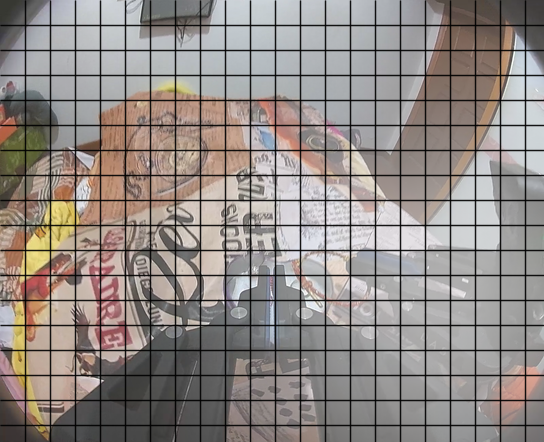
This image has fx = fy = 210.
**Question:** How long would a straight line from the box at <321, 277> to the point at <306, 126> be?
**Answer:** Around 57.9 cm

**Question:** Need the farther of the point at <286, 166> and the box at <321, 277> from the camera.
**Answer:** The point at <286, 166>

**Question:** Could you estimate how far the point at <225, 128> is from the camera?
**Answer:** Around 48.4 cm

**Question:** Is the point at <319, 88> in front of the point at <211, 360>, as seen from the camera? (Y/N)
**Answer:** N

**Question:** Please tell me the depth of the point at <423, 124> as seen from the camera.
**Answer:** Around 144.8 cm

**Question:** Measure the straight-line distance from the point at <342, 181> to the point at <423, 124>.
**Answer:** Around 172.7 cm

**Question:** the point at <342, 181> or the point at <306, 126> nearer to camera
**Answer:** The point at <342, 181>

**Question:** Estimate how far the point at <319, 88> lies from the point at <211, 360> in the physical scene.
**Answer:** Around 164.5 cm

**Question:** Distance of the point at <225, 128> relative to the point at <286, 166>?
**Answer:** Around 21.0 cm

